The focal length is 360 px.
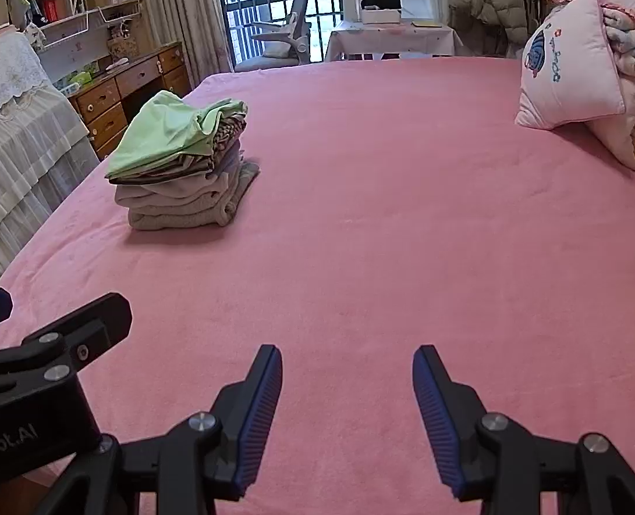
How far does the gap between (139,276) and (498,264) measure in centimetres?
58.2

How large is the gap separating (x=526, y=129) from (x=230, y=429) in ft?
3.38

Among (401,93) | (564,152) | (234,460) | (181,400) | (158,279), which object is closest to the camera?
(234,460)

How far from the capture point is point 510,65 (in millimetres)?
1264

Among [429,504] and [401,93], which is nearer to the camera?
[429,504]

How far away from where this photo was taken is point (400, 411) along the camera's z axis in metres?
0.34

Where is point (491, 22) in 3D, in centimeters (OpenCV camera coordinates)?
(101.8, -143.7, 162.6)

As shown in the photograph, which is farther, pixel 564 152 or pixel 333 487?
pixel 564 152

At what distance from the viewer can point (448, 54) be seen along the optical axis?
5.297ft

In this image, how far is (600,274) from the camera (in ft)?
1.42

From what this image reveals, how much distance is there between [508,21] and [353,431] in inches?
86.64

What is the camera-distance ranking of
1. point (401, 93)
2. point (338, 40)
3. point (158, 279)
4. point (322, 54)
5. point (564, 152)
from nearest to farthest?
point (158, 279) → point (564, 152) → point (401, 93) → point (338, 40) → point (322, 54)

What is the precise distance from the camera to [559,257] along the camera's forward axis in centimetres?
47.2

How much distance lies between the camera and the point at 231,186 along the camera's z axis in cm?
67.3

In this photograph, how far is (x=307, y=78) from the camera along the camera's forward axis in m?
1.33

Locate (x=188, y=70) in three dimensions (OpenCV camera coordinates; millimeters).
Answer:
(-1009, -1419, 2336)

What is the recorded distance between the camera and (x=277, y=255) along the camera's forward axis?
558 millimetres

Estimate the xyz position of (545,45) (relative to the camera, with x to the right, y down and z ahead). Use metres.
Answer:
(0.608, -0.590, 0.697)

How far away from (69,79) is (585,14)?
2.65 m

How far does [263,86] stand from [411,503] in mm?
1423

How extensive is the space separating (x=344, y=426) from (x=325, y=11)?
2.73 m

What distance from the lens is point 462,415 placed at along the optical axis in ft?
0.26
